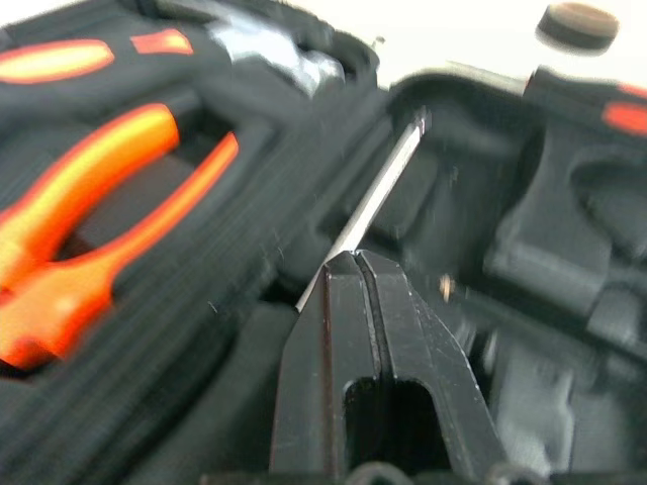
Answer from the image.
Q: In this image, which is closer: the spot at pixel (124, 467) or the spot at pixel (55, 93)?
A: spot at pixel (124, 467)
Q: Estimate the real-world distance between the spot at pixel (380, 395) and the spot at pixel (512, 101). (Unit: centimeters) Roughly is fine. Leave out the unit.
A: 15
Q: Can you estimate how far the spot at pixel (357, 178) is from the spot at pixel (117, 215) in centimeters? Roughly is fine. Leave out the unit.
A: 8
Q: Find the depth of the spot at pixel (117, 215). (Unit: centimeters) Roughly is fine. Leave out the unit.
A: 12
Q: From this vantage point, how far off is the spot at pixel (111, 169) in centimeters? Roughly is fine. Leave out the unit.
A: 12
